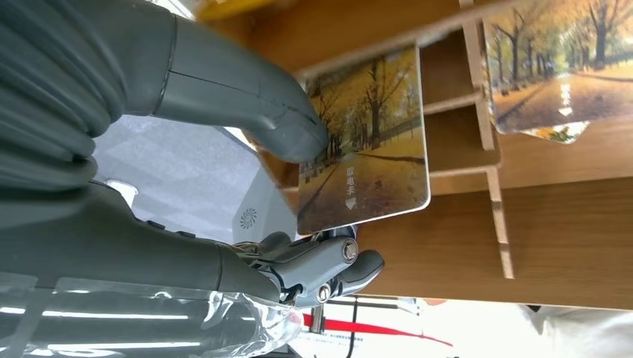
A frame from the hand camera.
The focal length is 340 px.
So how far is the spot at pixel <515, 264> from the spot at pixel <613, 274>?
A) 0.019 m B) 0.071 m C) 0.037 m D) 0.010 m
C

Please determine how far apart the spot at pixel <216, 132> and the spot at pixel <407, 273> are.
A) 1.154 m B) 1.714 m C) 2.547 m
B

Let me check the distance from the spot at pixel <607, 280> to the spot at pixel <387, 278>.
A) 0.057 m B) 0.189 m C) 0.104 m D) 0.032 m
C

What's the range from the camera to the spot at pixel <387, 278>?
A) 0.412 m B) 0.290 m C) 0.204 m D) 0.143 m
C

